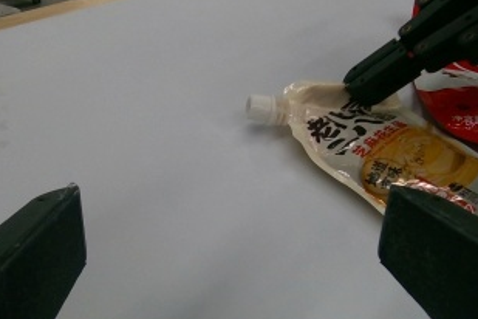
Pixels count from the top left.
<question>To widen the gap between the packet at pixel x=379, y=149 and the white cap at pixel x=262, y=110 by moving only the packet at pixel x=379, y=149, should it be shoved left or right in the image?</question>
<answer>Right</answer>
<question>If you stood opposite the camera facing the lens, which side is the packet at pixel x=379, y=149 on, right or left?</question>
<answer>Left</answer>
